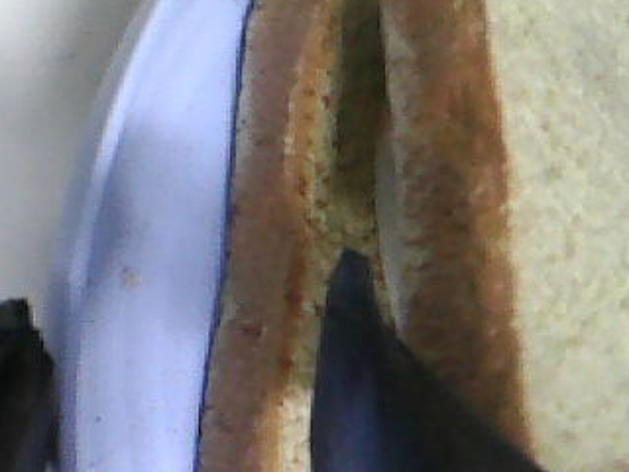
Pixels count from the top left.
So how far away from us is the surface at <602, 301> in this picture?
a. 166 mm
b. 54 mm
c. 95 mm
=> a
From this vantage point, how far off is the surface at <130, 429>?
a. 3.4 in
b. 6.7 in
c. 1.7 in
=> b
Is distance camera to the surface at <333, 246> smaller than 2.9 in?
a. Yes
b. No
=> b
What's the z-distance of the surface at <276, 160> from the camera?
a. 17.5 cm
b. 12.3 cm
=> a
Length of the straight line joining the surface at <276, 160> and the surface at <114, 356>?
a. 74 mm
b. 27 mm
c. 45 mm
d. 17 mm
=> c
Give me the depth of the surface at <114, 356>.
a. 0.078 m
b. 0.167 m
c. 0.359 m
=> b
